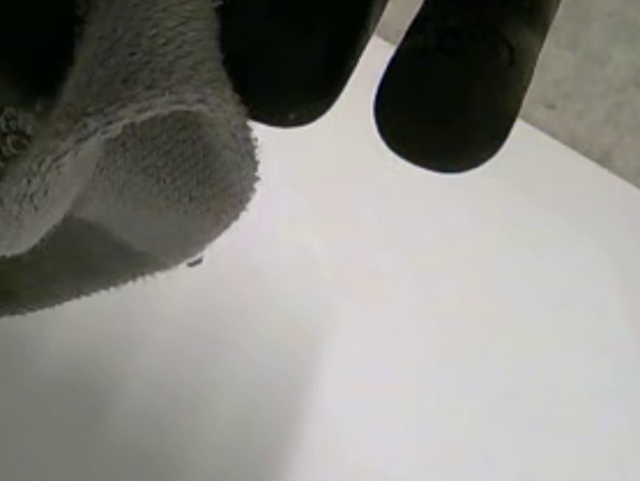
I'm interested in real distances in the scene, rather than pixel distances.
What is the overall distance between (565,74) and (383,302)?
1.284 feet

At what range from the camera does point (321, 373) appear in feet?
0.878

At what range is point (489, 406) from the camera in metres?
0.307

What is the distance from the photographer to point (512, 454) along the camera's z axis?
0.292 meters

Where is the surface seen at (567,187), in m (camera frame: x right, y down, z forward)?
(0.146, -0.033, 0.580)

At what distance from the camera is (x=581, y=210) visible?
0.550 meters

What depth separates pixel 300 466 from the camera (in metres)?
0.232

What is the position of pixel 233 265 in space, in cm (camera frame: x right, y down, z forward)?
(-2.8, 0.8, 28.8)

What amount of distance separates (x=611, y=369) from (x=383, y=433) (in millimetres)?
155

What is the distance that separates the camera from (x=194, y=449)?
0.214m

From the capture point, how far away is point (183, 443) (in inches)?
8.44

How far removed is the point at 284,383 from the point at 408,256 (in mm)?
122

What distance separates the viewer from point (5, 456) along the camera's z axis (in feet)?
0.593

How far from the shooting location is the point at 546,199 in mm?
530

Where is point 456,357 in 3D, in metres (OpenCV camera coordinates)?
(0.044, 0.039, 0.320)

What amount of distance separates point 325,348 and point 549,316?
14.5 cm

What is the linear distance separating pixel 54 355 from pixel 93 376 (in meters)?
0.011
